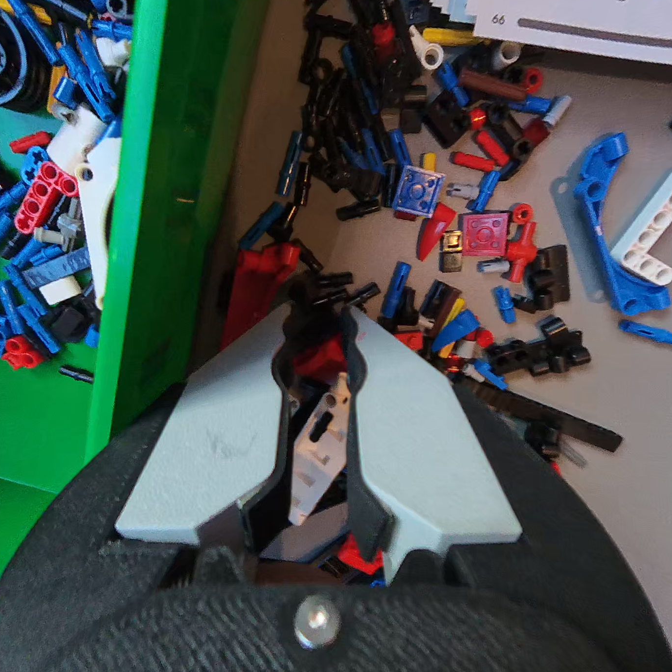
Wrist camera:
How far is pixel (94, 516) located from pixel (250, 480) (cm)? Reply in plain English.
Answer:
I'd say 2.6 cm.
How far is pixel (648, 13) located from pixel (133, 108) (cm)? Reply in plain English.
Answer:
I'd say 15.3 cm.
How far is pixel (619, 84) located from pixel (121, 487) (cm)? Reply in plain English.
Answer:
I'd say 20.0 cm.
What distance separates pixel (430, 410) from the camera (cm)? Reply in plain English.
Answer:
Estimated at 8.8 cm.
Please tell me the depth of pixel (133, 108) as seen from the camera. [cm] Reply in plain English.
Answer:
It's about 6.0 cm away.
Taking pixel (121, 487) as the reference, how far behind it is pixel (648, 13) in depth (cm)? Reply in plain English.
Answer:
Close to 5.6 cm.
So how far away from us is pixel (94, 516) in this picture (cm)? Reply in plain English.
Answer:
I'd estimate 6.4 cm.
